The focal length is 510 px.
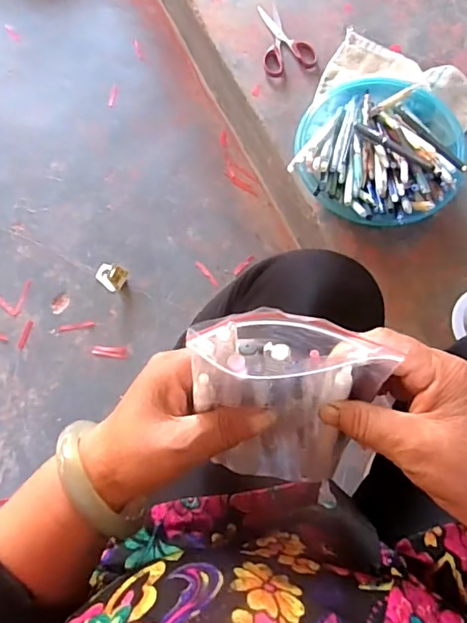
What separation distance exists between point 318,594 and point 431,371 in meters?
0.124

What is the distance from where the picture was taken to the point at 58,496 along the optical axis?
29.5cm

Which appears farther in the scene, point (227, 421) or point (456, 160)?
point (456, 160)

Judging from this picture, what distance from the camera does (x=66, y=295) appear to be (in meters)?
0.906

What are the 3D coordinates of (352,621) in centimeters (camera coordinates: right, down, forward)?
(5.6, 14.4, 24.4)

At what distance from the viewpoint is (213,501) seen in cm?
38.0

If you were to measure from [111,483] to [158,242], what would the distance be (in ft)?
2.243

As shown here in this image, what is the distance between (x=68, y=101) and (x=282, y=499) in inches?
36.21

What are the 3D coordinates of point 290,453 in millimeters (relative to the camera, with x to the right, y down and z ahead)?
(39, 94, 346)

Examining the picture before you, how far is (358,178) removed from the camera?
25.69 inches

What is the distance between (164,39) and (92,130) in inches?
10.27

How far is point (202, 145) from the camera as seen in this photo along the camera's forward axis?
977 mm

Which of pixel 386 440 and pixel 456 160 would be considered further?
pixel 456 160

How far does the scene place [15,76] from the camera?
40.94 inches

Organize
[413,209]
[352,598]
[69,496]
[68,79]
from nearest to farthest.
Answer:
[352,598] → [69,496] → [413,209] → [68,79]

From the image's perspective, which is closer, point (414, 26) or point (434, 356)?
point (434, 356)

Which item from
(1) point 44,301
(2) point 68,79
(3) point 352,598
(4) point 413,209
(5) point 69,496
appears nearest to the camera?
(3) point 352,598

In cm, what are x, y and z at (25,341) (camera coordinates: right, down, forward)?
(-35.7, 4.9, 89.5)

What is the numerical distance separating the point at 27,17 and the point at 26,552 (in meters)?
1.165

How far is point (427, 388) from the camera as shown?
0.264 meters

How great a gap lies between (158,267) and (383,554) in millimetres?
659

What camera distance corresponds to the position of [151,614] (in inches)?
9.45

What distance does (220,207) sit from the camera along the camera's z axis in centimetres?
94.3
